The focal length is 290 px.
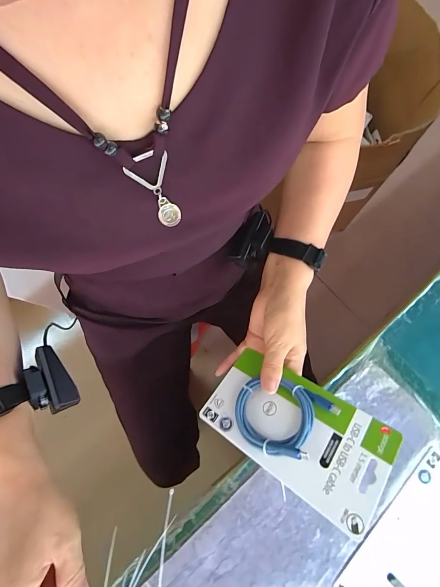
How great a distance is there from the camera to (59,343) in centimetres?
97.4

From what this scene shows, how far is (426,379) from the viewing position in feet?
1.105

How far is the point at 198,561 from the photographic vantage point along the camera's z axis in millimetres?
294

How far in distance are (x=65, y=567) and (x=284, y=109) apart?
0.391 m

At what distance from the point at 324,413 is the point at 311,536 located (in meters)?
0.129

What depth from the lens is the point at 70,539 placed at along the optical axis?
24.5 cm

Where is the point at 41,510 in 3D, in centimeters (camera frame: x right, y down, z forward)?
(-14.6, 17.8, 24.0)

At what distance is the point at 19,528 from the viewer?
0.765 feet

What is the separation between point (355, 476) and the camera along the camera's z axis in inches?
10.41

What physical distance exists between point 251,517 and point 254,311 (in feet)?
0.717

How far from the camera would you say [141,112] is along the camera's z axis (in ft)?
0.579

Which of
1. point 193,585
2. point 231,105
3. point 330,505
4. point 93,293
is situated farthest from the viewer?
point 93,293

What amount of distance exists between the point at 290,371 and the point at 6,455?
0.281 m

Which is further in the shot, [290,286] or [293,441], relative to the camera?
[290,286]

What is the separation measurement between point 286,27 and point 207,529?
42.1 centimetres

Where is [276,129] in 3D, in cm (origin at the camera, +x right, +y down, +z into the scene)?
(4.0, -11.7, 20.9)

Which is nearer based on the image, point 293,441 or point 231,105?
point 231,105

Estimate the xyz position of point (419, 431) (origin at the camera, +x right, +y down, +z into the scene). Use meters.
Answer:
(0.221, 0.154, 0.324)

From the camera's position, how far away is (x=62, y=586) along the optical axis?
0.771 ft

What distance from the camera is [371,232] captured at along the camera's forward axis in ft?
5.320

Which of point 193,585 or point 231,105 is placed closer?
point 231,105

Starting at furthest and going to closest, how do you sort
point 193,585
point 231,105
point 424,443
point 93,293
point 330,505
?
point 93,293, point 424,443, point 193,585, point 330,505, point 231,105

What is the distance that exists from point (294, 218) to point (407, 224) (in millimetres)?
1459
